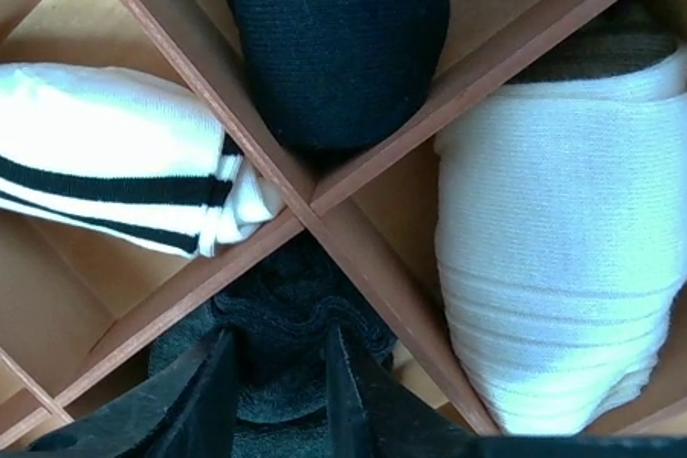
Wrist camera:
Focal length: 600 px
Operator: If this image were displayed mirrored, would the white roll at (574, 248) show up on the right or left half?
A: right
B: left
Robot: B: left
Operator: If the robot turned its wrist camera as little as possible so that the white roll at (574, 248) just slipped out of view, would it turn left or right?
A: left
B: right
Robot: A: left
